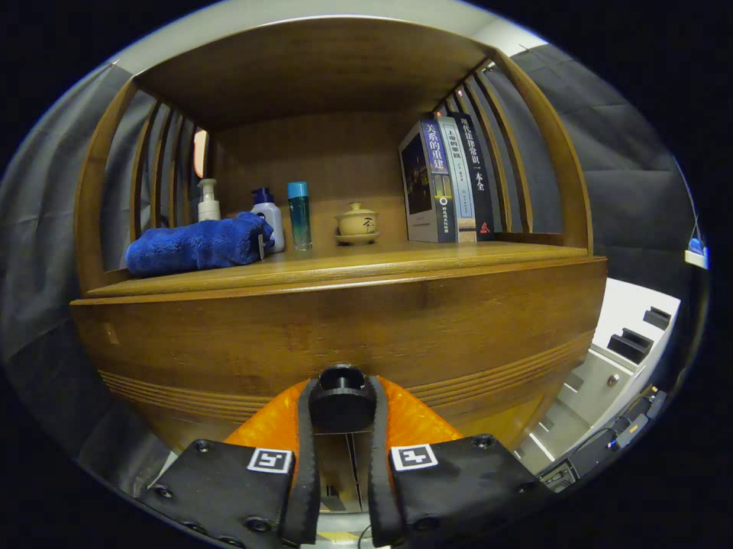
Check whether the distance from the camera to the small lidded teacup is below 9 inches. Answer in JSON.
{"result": false}
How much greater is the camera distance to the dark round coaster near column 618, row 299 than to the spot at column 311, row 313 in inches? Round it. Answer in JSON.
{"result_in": null}
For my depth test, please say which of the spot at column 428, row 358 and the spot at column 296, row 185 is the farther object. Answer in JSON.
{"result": "spot at column 296, row 185"}
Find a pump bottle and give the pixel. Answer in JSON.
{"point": [208, 200]}
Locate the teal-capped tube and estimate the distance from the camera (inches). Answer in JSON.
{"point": [299, 215], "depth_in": 17}
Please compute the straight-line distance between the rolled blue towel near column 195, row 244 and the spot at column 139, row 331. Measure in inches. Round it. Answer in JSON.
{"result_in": 5}
